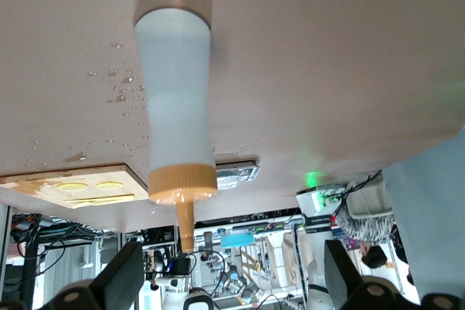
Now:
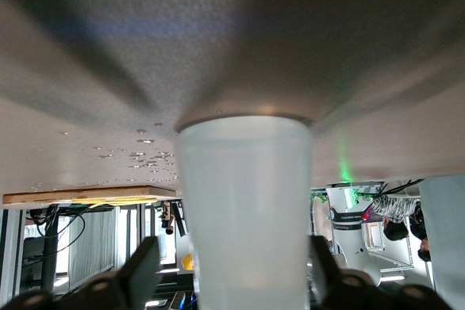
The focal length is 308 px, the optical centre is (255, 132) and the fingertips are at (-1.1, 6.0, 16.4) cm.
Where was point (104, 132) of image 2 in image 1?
[83, 23]
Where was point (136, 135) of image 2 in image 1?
[109, 35]
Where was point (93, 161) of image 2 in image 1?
[78, 87]
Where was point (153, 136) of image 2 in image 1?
[121, 38]
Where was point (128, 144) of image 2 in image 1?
[105, 51]
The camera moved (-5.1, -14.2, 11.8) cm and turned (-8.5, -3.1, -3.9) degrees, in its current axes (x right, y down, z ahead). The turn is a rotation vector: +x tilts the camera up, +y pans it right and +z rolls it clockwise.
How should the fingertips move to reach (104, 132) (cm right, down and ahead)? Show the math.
Match in image 1: (83, 23)
Lens distortion: small
Without the rotation = (83, 23) rotated by (8.5, 3.1, 3.9) degrees = (103, -39)
Parallax in y = -39 - 132 = -171 px
Pixels from centre = -39 - 132 = -171 px
Depth = (focal length · move down - pixels from centre · move ahead) / parallax = (308 · (-14.2) - (-171) · 11.8) / (-171) = (-4373.6 - (-2017.8)) / (-171) = -2355.8 / (-171) = 13.8 cm
Right of the camera = (x - centre x) · depth / focal length = (104 - 255) · 13.8 / 308 = -6.8 cm
Down from the camera = (y - centre y) · depth / focal length = (132 - 132) · 13.8 / 308 = 0.0 cm
Offset = (right, down, depth) - fingertips = (-6.8, 0.0, 13.8) - (-1.1, 6.0, 16.4) = (-5.7, -6.0, -2.6) cm
Is that point where the fingertips would close? no
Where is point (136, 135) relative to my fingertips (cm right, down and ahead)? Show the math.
Match in image 1: (109, 35)
Lens distortion: small
Without the rotation = (109, 35) rotated by (8.5, 3.1, 3.9) degrees = (129, -25)
Parallax in y = -25 - 135 = -160 px
Pixels from centre = -25 - 132 = -157 px
Depth = (focal length · move down - pixels from centre · move ahead) / parallax = (308 · (-14.2) - (-157) · 11.8) / (-160) = (-4373.6 - (-1852.6)) / (-160) = -2521 / (-160) = 15.8 cm
Right of the camera = (x - centre x) · depth / focal length = (136 - 255) · 15.8 / 308 = -6.1 cm
Down from the camera = (y - centre y) · depth / focal length = (135 - 132) · 15.8 / 308 = 0.2 cm
Offset = (right, down, depth) - fingertips = (-6.1, 0.2, 15.8) - (-1.1, 6.0, 16.4) = (-5.0, -5.8, -0.6) cm
Is that point where the fingertips would close? no
